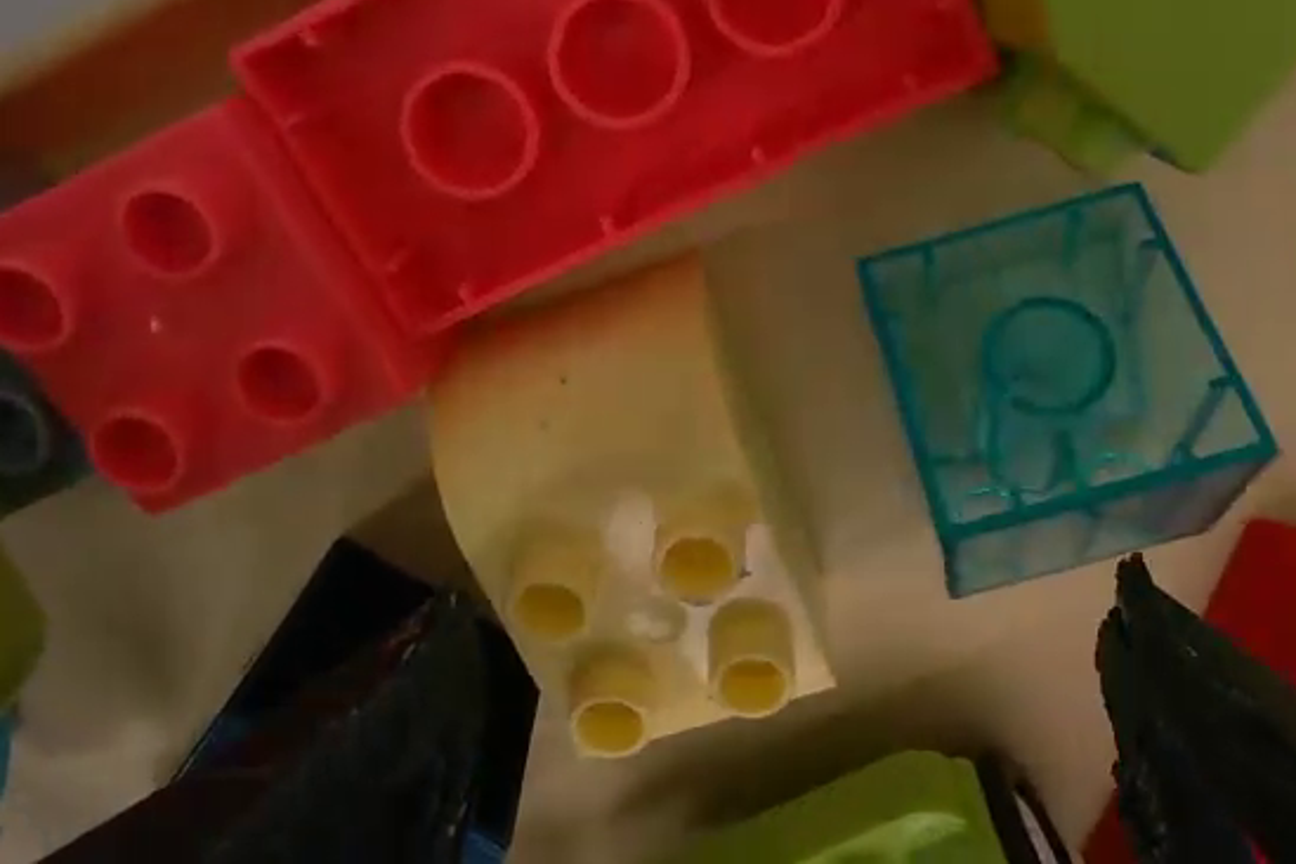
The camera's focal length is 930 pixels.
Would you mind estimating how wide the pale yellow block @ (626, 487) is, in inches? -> 1.3
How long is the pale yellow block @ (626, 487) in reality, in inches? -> 2.0
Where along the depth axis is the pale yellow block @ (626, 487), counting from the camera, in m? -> 0.098
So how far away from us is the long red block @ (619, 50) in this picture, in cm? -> 8.9
